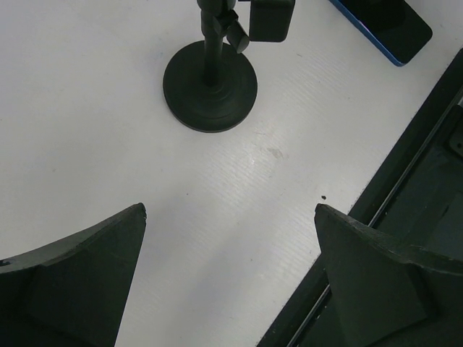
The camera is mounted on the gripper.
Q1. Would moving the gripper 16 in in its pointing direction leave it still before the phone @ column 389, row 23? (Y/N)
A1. N

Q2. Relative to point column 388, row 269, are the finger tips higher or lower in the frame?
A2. The finger tips are higher in the frame.

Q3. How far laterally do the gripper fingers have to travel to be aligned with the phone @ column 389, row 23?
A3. My estimate is 207 mm to the right.

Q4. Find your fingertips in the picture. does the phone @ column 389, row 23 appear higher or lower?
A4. In the picture, the phone @ column 389, row 23 appears higher than the fingertips.

